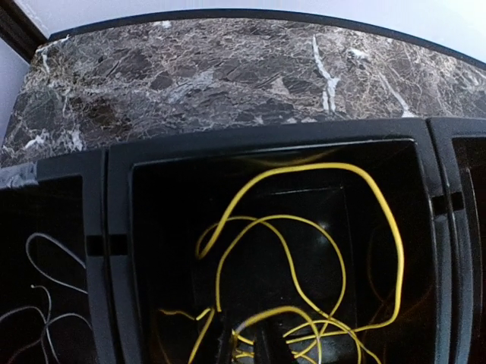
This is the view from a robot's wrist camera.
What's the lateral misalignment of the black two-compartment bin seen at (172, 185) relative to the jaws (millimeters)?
left 28 mm
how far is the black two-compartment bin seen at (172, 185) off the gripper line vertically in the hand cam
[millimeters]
up 44 mm
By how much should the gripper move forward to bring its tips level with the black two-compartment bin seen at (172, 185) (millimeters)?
31 mm
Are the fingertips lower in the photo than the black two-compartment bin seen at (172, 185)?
yes
